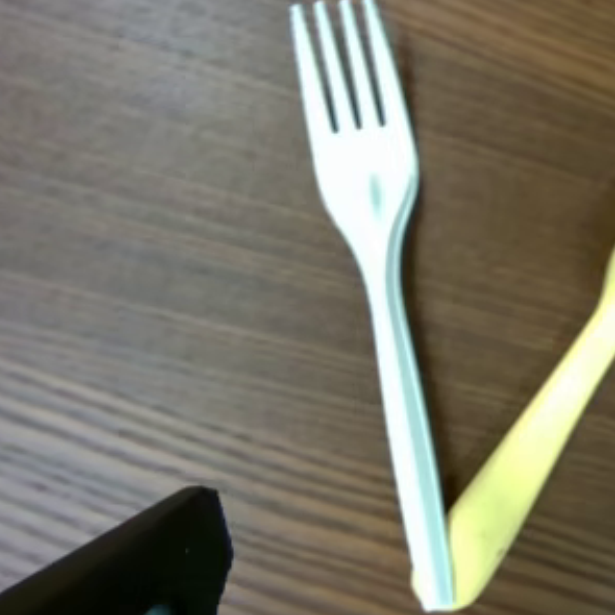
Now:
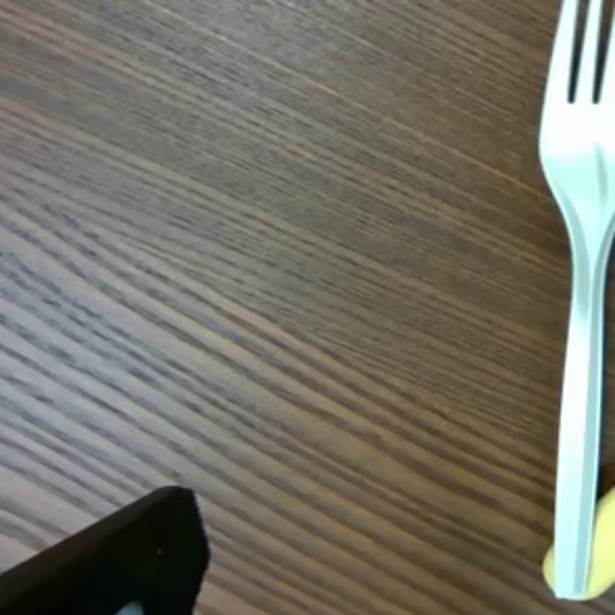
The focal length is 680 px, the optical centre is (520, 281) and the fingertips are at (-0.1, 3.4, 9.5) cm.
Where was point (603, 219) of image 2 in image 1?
[386, 237]
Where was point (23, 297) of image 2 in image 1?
out of view
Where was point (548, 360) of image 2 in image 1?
[372, 379]
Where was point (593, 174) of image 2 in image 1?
[367, 195]
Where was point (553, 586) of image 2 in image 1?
[422, 602]
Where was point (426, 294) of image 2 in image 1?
[242, 337]
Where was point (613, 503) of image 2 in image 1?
[463, 510]
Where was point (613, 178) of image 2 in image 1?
[388, 196]
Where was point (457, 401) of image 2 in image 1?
[295, 434]
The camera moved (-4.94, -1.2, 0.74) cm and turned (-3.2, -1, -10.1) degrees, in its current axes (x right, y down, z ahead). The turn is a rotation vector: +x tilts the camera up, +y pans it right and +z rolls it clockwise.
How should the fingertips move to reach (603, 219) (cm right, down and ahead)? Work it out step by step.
Same point in image 1: (386, 237)
Lens distortion: small
Without the rotation = (386, 237) rotated by (3.2, 1, 10.1) degrees = (411, 177)
Shift in x = 411 - 603 = -192 px
Pixels from centre = 411 - 520 = -109 px
Depth = (focal length * move right - pixels from centre * move ahead) / shift = (680 * (-4.94) - (-109) * 0.74) / (-192) = (-3359.2 - (-80.66)) / (-192) = -3278.54 / (-192) = 17.1 cm
Right of the camera = (x - centre x) * depth / focal length = (603 - 520) * 17.1 / 680 = 2.1 cm
Down from the camera = (y - centre y) * depth / focal length = (219 - 281) * 17.1 / 680 = -1.6 cm
From the fingertips = (right, down, depth) - fingertips = (2.1, -1.6, 17.1) - (-0.1, 3.4, 9.5) = (2.2, -5.0, 7.6) cm
Between the fingers? no
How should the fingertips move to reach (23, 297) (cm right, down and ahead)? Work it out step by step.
Same point in image 1: out of view, so can't triangulate
Depth ≈ 17.6 cm
Right of the camera = (x - centre x) * depth / focal length = (23 - 520) * 17.6 / 680 = -12.9 cm
Down from the camera = (y - centre y) * depth / focal length = (297 - 281) * 17.6 / 680 = 0.4 cm
From the fingertips = (right, down, depth) - fingertips = (-12.9, 0.4, 17.6) - (-0.1, 3.4, 9.5) = (-12.8, -3.0, 8.1) cm
Between the fingers? no
